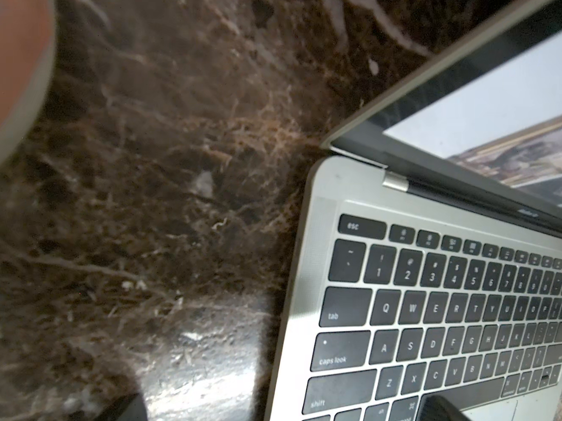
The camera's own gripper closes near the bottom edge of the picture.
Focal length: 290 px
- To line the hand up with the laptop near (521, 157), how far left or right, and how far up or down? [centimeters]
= 8.5 to the right, 7.0 up
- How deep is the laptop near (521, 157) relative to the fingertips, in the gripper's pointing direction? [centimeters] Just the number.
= 4.2
